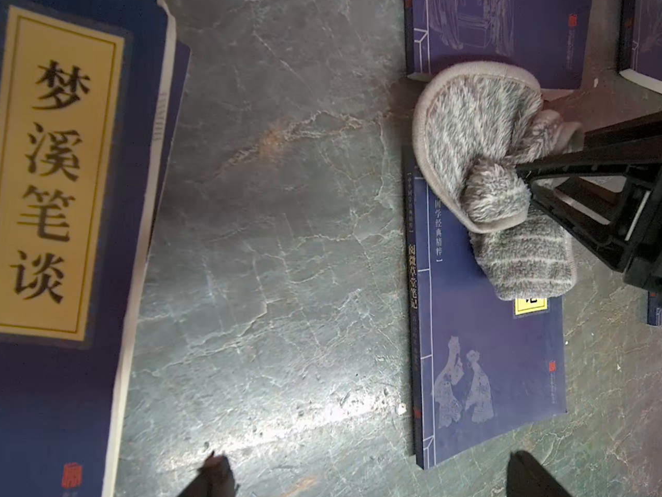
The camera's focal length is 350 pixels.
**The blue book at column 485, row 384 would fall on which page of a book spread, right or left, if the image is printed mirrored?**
left

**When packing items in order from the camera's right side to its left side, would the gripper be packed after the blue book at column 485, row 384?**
yes

